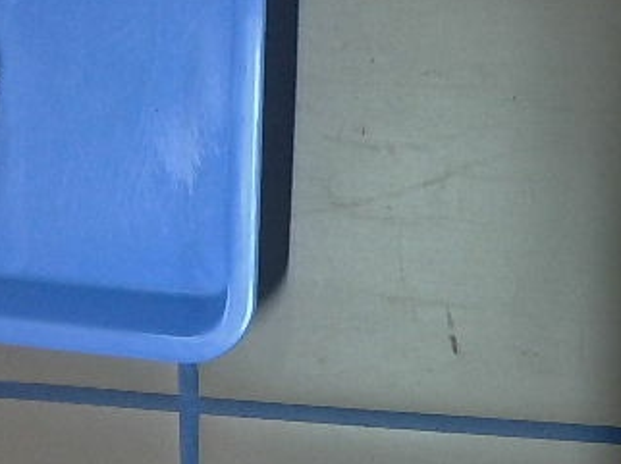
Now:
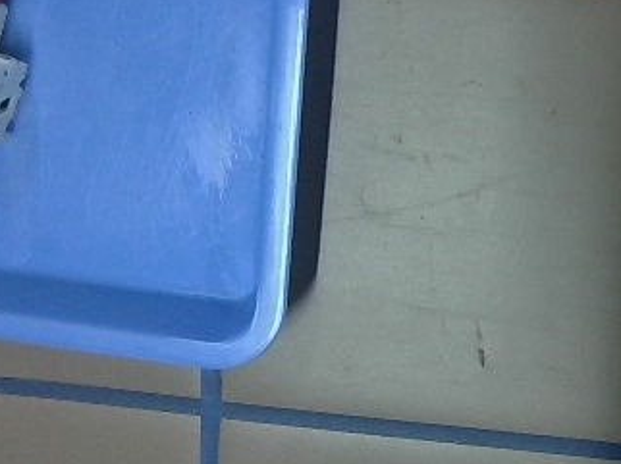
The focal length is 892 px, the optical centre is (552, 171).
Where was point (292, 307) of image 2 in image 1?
[263, 300]
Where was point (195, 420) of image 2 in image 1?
[174, 416]
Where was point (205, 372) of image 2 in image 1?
[182, 368]
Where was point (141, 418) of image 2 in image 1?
[121, 417]
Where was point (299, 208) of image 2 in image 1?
[268, 203]
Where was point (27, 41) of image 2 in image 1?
out of view
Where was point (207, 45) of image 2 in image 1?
[170, 44]
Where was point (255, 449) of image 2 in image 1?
[234, 443]
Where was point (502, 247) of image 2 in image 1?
[469, 234]
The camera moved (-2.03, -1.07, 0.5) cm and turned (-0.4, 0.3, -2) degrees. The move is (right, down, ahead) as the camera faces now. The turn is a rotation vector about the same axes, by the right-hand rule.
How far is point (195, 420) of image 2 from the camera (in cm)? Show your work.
Same point in image 1: (174, 416)
Lens distortion: small
Without the rotation = (174, 416) rotated by (0.4, -0.3, 2) degrees = (161, 396)
Disparity in x = 161 - 195 = -34 px
Pixels from centre = 161 - 552 = -391 px
Depth = (focal length * move right - pixels from centre * move ahead) / disparity = (892 * (-2.03) - (-391) * 0.5) / (-34) = (-1810.76 - (-195.5)) / (-34) = -1615.26 / (-34) = 47.5 cm
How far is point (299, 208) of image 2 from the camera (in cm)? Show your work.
Same point in image 1: (268, 203)
Lens distortion: small
Without the rotation = (268, 203) rotated by (0.4, -0.3, 2) degrees = (262, 187)
Disparity in x = 262 - 299 = -37 px
Pixels from centre = 262 - 552 = -290 px
Depth = (focal length * move right - pixels from centre * move ahead) / disparity = (892 * (-2.03) - (-290) * 0.5) / (-37) = (-1810.76 - (-145)) / (-37) = -1665.76 / (-37) = 45.0 cm
